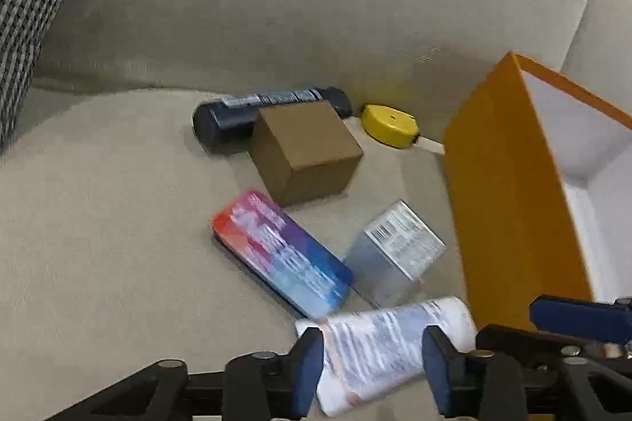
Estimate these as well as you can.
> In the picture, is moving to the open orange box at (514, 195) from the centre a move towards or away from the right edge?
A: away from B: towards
B
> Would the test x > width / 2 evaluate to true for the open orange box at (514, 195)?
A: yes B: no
A
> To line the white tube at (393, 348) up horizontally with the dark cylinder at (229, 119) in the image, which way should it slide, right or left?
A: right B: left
B
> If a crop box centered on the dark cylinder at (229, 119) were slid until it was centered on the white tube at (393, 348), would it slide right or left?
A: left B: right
B
